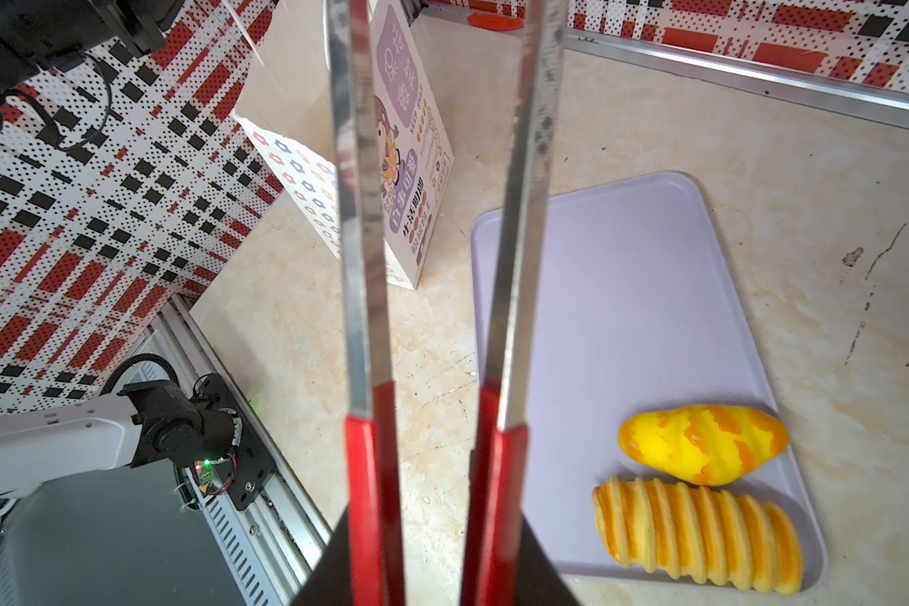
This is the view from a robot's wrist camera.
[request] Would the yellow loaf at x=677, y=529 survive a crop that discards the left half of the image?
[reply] yes
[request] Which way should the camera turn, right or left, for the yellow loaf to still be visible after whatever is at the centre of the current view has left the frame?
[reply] right
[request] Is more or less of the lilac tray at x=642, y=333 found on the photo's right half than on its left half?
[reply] more
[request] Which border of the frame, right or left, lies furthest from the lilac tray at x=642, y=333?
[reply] left
